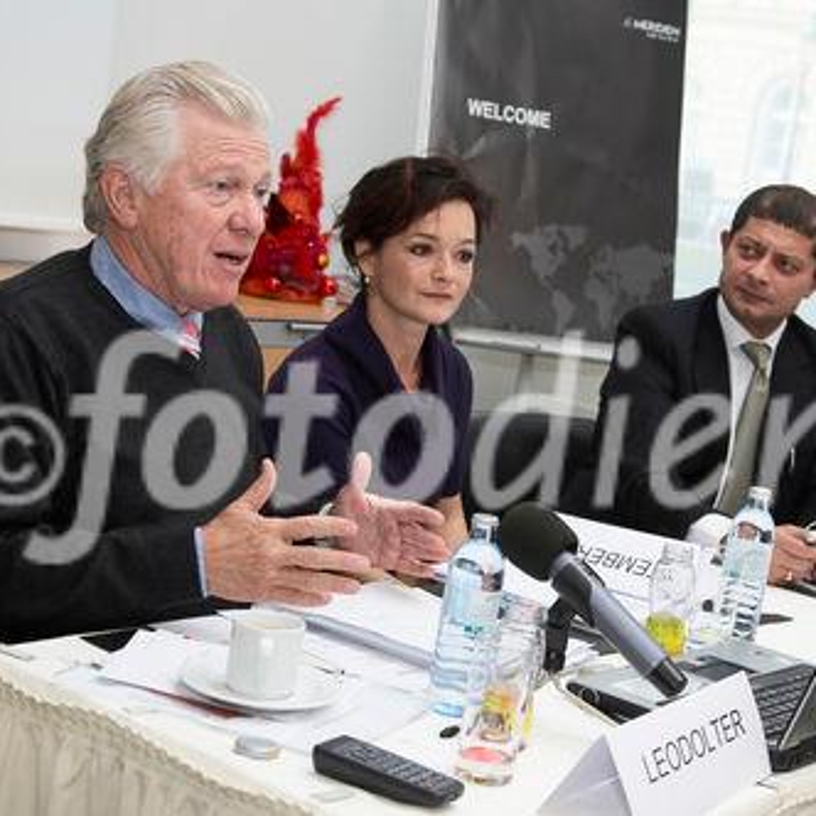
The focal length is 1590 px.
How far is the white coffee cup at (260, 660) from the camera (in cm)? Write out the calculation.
Opposite edges: (265, 608), (265, 700)
Physical size ~ 9.5 cm
Size in the image = 700 - 608 = 92 px
Distance from the camera = focal length * physical size / size in the image = 1590 * 9.5 / 92 = 164.2 cm
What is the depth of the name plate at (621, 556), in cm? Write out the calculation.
Opposite edges: (560, 514), (669, 540)
Physical size ~ 16.8 cm
Size in the image = sqrt((669 - 560)**2 + (540 - 514)**2) = 112 px
Distance from the camera = focal length * physical size / size in the image = 1590 * 16.8 / 112 = 238.5 cm
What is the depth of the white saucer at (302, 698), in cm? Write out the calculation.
Opposite edges: (181, 668), (337, 696)
Physical size ~ 16.8 cm
Size in the image = sqrt((337 - 181)**2 + (696 - 668)**2) = 158 px
Distance from the camera = focal length * physical size / size in the image = 1590 * 16.8 / 158 = 169.1 cm
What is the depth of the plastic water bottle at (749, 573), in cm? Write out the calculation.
Opposite edges: (758, 486), (733, 638)
Physical size ~ 22.7 cm
Size in the image = sqrt((758 - 733)**2 + (638 - 486)**2) = 154 px
Distance from the camera = focal length * physical size / size in the image = 1590 * 22.7 / 154 = 234.4 cm
